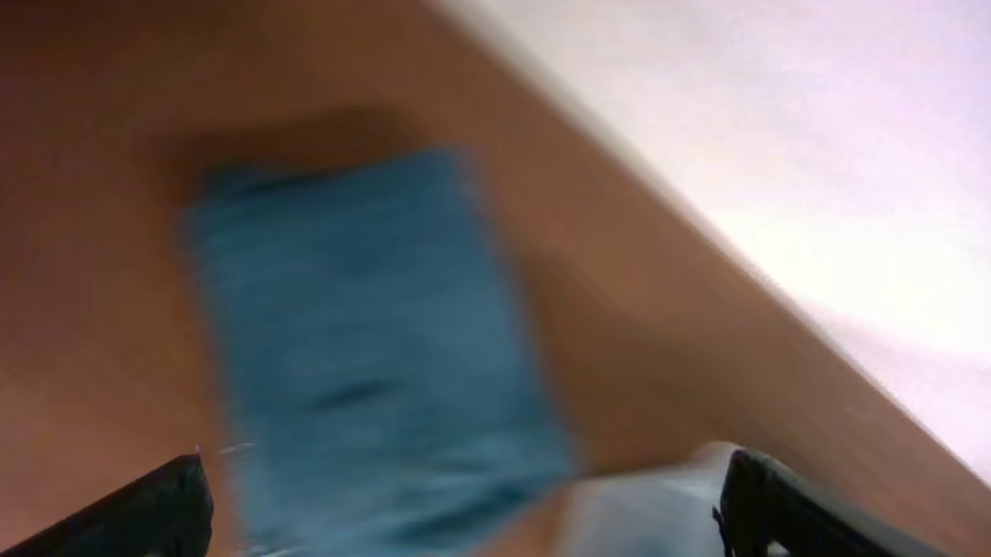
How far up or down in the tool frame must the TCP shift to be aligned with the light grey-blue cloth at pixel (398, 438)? 12.0 cm down
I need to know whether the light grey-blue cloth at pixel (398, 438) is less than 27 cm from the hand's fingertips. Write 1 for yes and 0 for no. 1
